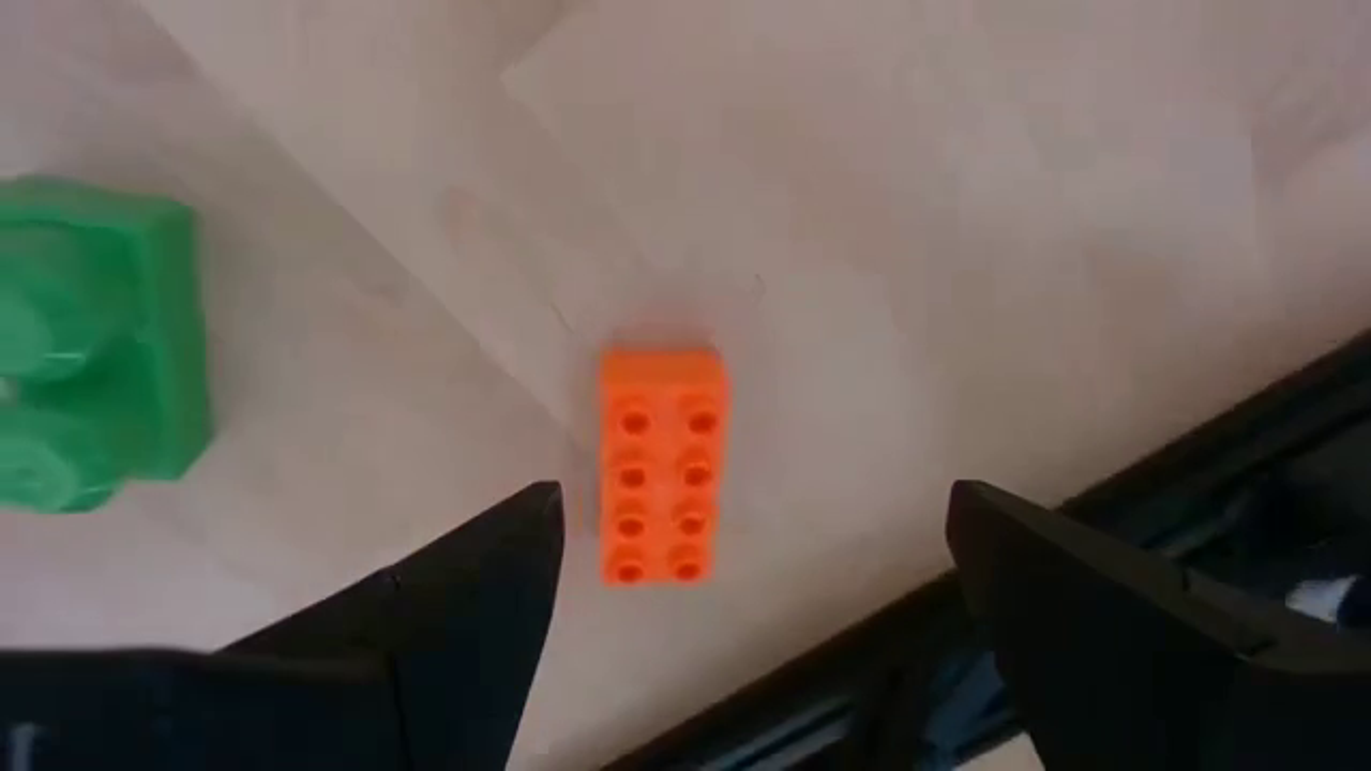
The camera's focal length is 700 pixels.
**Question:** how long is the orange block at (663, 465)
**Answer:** 65 mm.

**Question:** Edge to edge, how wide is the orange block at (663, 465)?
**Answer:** 31 mm.

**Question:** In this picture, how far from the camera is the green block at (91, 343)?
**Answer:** 136 mm.

